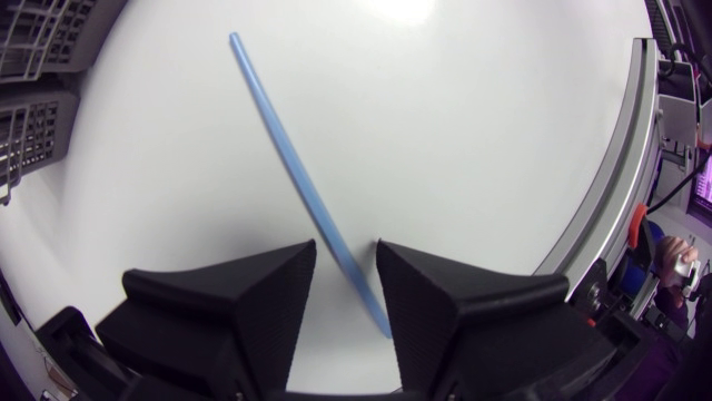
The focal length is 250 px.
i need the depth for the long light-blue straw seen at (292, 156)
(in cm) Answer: 10.1 cm
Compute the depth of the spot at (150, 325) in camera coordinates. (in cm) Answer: 3.2 cm
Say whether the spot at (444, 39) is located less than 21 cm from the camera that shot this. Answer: yes
